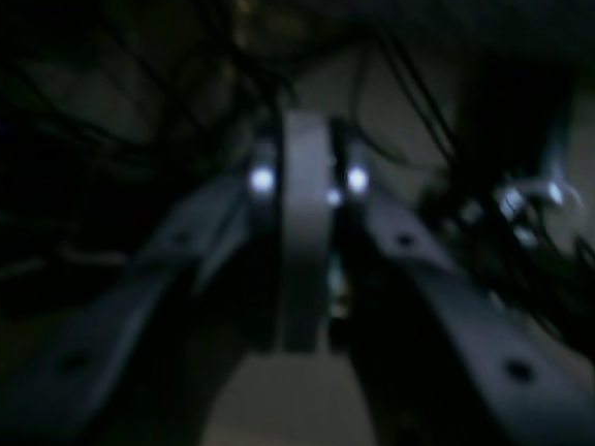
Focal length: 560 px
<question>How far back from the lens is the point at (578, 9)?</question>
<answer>About 0.142m</answer>
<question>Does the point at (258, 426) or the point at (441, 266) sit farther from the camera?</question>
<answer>The point at (258, 426)</answer>
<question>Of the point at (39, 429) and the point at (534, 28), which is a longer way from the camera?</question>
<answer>The point at (534, 28)</answer>
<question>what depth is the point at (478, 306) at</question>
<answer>About 0.073m</answer>
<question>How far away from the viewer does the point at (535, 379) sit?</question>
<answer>About 0.062m</answer>
